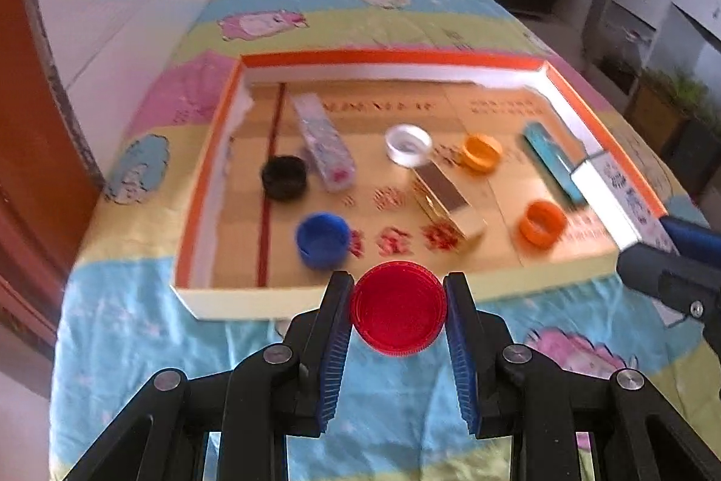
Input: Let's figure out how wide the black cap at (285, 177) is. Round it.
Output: 3 centimeters
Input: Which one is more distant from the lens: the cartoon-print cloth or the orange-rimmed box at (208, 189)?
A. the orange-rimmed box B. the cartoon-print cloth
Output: A. the orange-rimmed box
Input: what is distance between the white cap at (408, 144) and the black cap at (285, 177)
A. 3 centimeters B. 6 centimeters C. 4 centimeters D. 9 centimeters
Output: D. 9 centimeters
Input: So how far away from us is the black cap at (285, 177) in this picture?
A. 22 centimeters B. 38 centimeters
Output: A. 22 centimeters
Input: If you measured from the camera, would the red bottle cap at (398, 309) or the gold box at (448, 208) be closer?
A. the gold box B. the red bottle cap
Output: B. the red bottle cap
